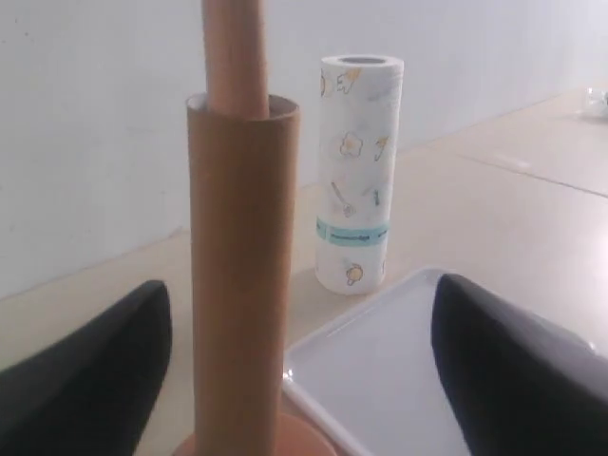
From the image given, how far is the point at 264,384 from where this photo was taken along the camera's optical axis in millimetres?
244

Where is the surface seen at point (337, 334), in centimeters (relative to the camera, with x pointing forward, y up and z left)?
(45.9, -12.6, -3.5)

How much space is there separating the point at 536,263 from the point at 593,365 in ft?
1.833

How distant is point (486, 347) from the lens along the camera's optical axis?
3.67 inches

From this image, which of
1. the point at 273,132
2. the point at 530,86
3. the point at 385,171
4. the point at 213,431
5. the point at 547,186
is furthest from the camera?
the point at 530,86

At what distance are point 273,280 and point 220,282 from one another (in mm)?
25

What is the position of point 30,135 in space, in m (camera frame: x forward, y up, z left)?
(0.470, 0.071, 0.270)

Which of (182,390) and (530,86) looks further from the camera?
(530,86)

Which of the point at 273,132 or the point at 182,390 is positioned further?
the point at 182,390

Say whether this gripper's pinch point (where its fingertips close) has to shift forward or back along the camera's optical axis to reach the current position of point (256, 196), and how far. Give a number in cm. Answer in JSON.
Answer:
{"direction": "forward", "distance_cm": 8.1}

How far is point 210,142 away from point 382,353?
12.39 inches

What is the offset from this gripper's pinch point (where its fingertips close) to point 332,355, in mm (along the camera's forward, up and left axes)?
(313, -106, -27)

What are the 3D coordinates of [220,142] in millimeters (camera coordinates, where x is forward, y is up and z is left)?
(191, 26, 33)

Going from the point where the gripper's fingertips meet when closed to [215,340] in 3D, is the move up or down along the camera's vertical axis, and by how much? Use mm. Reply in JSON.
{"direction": "down", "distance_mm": 32}

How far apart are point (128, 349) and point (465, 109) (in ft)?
3.468

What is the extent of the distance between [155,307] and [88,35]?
1.495 feet

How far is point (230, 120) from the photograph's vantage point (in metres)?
0.188

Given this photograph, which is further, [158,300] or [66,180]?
[66,180]

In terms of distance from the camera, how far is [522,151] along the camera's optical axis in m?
0.948

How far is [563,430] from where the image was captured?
6.8 cm

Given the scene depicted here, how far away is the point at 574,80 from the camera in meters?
1.404

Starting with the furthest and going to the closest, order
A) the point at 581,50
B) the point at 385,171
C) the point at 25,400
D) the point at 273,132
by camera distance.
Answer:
the point at 581,50 > the point at 385,171 > the point at 273,132 > the point at 25,400

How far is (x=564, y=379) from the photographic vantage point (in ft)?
0.232

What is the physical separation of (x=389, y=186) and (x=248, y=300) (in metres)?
0.307

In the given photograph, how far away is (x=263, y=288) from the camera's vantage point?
21.6 cm

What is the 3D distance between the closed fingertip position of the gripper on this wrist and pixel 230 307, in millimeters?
102

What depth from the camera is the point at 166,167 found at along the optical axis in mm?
590
